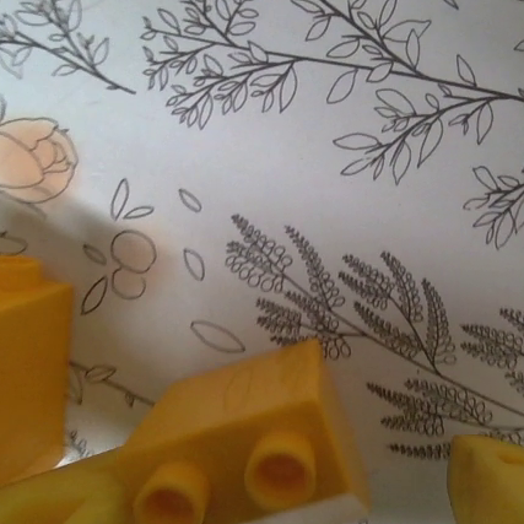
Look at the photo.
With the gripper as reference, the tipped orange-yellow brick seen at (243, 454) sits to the left.
